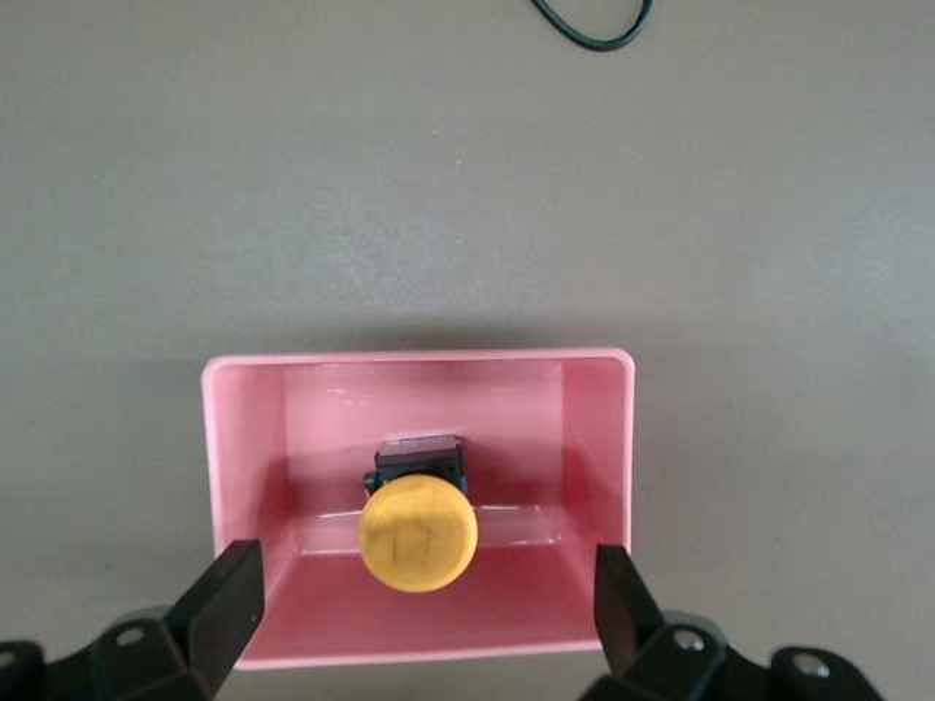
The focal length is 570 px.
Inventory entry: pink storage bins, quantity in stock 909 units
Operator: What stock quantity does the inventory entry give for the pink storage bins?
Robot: 909 units
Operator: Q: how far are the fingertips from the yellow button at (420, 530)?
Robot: 2.0 centimetres away.
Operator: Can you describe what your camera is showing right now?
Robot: A pink rectangular bin sits on a plain grey surface, and inside it is a round yellow piece attached to a dark block. Two black gripper fingers reach in from the bottom corners, near the sides of the bin. A loop of dark cable shows at the top edge.
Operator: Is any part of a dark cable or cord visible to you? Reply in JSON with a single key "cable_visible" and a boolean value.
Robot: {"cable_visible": true}
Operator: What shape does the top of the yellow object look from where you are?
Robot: The top of the yellow object looks round.
